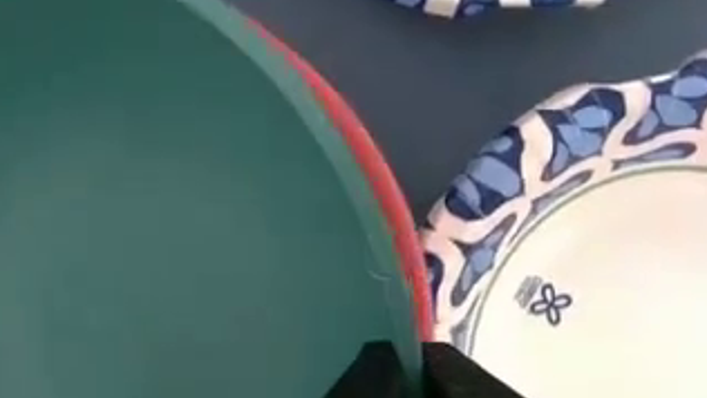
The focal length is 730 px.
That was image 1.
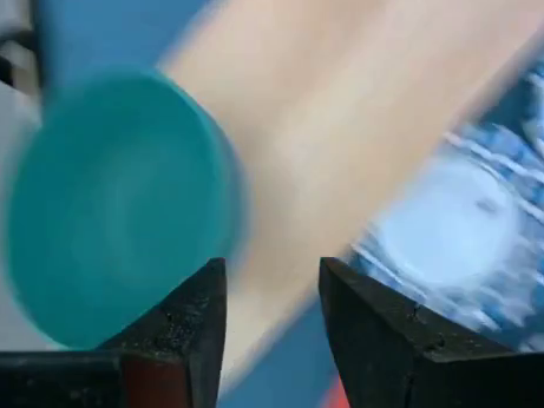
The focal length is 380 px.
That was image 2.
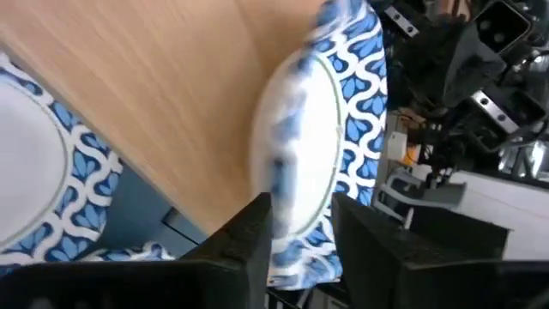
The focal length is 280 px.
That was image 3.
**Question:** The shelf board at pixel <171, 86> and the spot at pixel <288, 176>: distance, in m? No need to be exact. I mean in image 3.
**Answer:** 0.07 m.

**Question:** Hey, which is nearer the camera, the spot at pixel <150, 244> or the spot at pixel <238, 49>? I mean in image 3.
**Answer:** The spot at pixel <238, 49>.

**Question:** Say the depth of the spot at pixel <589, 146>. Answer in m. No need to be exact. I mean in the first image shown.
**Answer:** 0.19 m.

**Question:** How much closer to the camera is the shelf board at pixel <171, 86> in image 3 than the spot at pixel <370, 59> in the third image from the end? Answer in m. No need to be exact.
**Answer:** 0.10 m.

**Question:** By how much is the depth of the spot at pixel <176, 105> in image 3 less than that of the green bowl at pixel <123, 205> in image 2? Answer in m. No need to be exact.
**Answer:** 0.14 m.

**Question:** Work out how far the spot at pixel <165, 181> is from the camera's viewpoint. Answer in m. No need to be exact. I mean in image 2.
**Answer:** 0.27 m.

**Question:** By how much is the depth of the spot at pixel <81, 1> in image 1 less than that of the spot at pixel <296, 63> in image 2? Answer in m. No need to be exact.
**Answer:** 0.17 m.

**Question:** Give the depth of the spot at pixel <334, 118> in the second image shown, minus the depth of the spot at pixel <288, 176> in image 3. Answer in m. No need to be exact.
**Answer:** 0.14 m.

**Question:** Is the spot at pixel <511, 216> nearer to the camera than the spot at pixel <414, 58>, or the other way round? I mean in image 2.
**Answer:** The spot at pixel <414, 58>.

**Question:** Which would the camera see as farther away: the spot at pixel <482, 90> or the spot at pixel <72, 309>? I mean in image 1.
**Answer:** The spot at pixel <482, 90>.

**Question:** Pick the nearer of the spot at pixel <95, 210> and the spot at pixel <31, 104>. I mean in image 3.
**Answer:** The spot at pixel <31, 104>.

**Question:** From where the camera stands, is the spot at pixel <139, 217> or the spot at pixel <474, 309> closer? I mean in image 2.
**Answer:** The spot at pixel <139, 217>.

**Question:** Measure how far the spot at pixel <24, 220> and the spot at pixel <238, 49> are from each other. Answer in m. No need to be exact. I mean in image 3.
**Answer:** 0.20 m.

